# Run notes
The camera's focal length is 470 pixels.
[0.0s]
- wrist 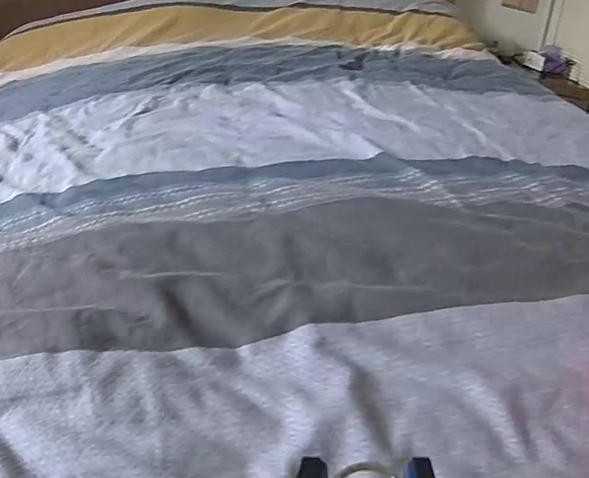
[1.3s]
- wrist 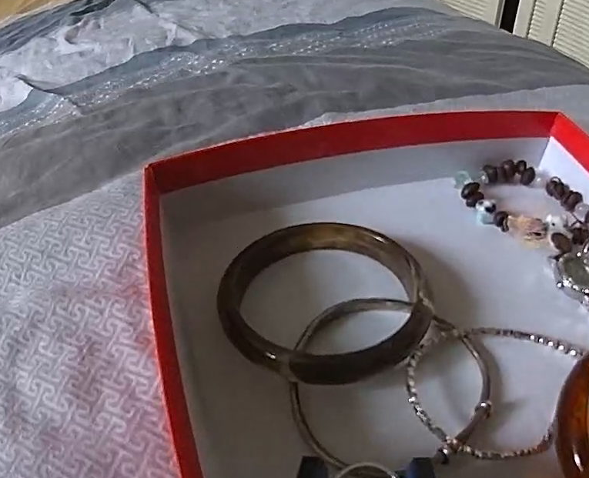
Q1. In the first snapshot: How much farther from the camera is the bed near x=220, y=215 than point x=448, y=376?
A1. About 15.1 cm

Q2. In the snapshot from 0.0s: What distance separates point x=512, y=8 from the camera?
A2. About 168.2 cm

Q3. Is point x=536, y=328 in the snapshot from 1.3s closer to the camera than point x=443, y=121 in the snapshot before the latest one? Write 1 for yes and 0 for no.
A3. 1

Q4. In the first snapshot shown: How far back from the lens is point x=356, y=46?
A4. About 111.4 cm

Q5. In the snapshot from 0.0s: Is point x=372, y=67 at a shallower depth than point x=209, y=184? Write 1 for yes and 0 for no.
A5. 0

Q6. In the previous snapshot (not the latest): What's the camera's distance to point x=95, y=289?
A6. About 32.0 cm

